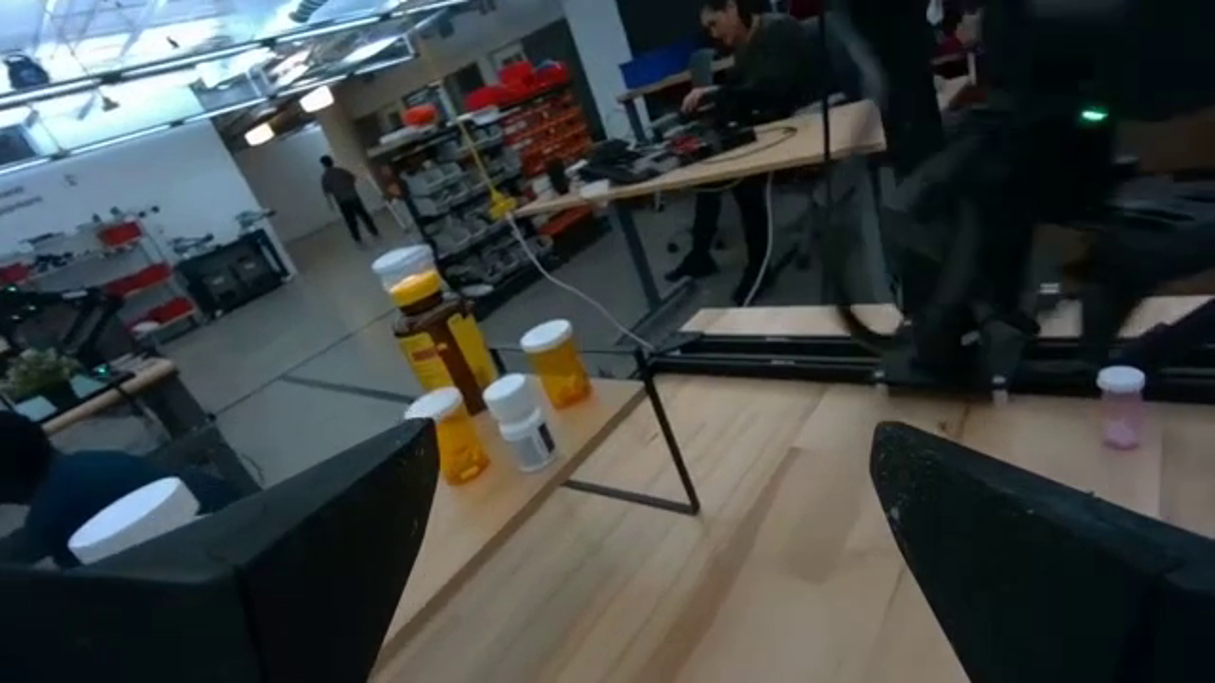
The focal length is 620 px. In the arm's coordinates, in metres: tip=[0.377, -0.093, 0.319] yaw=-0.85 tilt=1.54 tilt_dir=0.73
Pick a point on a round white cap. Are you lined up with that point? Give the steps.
Round white cap: at (158, 509)
Where the gripper would land if lowered vertically: below the picture
Gap right in the picture ≈ -0.274 m
Gap up in the picture ≈ 0.167 m
Picture right, in the arm's axes = (cos(yaw), sin(yaw)) = (cos(-0.85), sin(-0.85)) = (0.660, -0.751)
Picture up, in the arm's axes = (-sin(yaw), cos(yaw)) = (0.751, 0.660)
Move = gap right × picture right + gap up × picture up = -0.274 × (0.660, -0.751) + 0.167 × (0.751, 0.660) = (-0.055, 0.316) m
Goal = tip + move = (0.377, -0.093) + (-0.055, 0.316) = (0.322, 0.223) m
Distance to move = √((-0.055)² + 0.316²) = 0.321 m
Lined up (within 0.02 m)? 0.321 ≥ 0.02, so no
